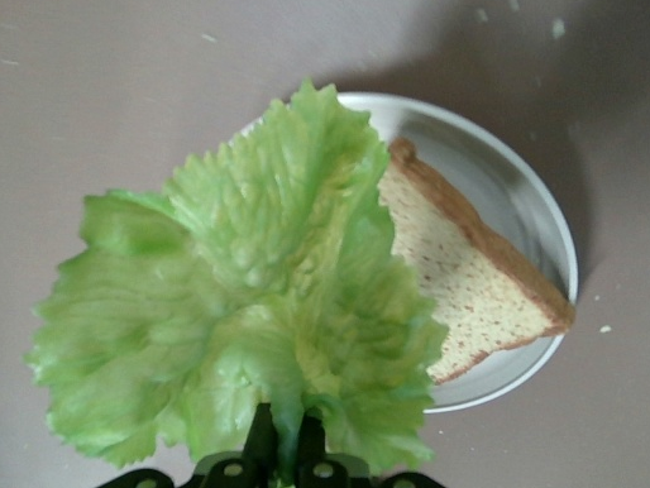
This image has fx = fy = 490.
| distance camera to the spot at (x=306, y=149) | 5.9 in |
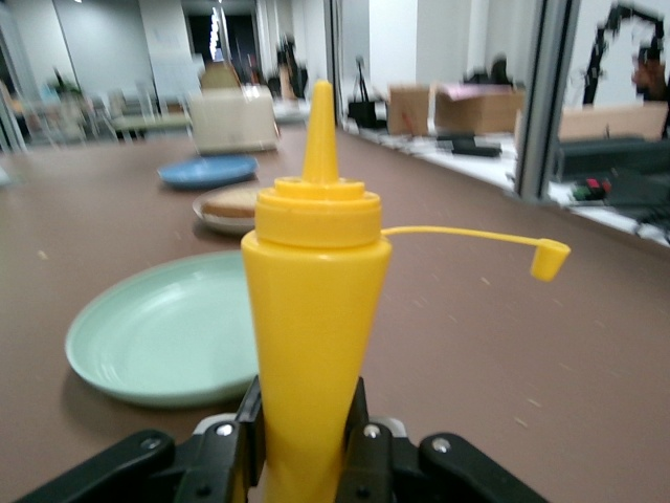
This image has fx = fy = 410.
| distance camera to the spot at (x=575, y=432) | 8.6 in |
